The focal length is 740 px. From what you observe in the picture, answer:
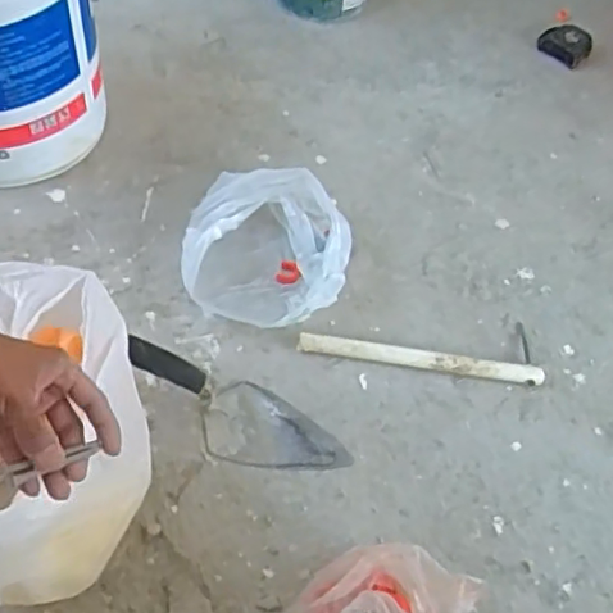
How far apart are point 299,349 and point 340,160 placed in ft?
1.12

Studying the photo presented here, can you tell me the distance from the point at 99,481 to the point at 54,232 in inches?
17.18

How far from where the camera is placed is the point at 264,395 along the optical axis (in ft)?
2.67

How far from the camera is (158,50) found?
1148mm

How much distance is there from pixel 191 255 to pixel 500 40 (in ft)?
2.38

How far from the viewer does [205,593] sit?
689 millimetres

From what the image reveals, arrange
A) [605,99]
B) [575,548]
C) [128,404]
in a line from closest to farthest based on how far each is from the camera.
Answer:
[128,404], [575,548], [605,99]

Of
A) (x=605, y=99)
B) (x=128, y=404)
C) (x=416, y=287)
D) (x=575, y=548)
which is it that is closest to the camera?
(x=128, y=404)

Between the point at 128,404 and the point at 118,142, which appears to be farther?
the point at 118,142

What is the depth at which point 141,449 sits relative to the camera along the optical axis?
67.6cm

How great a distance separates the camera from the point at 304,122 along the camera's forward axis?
3.604 feet

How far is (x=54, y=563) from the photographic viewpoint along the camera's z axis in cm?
59.6

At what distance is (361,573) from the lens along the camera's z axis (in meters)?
0.62

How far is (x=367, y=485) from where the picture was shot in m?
0.76

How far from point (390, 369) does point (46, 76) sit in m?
0.54

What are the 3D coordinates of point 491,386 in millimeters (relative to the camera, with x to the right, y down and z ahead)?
(210, 91, 844)

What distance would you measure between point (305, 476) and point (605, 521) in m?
0.30

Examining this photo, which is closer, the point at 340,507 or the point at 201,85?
the point at 340,507

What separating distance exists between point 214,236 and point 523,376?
0.40 m

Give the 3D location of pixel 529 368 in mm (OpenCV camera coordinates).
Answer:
(252, 70, 843)

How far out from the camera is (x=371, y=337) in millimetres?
875

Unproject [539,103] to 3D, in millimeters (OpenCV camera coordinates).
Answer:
(366, -319, 1160)

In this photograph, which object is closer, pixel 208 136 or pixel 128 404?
pixel 128 404
